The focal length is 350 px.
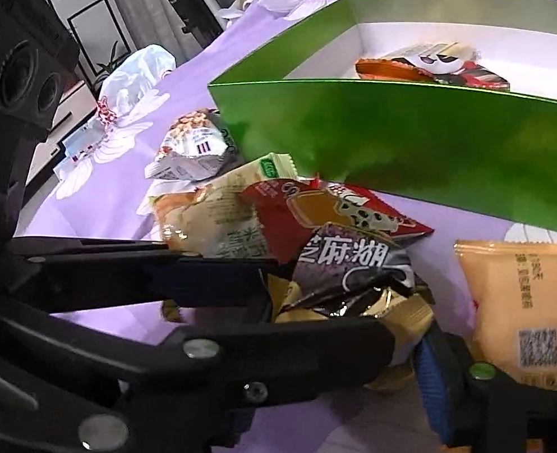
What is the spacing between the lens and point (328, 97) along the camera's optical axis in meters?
0.156

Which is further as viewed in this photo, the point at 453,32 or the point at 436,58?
the point at 453,32

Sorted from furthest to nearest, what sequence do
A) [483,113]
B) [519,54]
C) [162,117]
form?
[162,117] → [519,54] → [483,113]

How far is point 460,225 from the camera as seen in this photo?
153 millimetres

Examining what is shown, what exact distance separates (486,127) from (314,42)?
0.204 meters

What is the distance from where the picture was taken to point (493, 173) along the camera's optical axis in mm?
128

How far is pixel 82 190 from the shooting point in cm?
34.0

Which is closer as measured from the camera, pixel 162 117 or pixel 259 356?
pixel 259 356

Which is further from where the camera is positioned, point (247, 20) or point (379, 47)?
point (247, 20)

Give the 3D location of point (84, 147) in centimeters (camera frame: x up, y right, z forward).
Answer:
(20.9, -55.1, 83.8)

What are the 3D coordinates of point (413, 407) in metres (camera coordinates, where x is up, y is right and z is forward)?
(-0.067, 0.046, 0.106)

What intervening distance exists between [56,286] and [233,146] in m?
0.160

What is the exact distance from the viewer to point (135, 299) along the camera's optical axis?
0.399 ft

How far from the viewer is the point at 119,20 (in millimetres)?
1909

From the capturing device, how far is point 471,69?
13.9 cm

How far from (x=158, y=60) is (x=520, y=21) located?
781 mm

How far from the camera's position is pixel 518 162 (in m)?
0.116

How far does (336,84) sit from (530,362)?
137 mm

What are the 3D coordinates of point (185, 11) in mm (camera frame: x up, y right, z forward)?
(842, -411, 1156)

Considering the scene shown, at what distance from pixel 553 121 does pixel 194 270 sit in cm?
14.3

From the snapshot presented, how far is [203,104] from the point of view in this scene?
1.174ft

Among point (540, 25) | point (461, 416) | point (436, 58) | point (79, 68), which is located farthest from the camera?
point (79, 68)

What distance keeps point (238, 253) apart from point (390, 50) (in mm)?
272
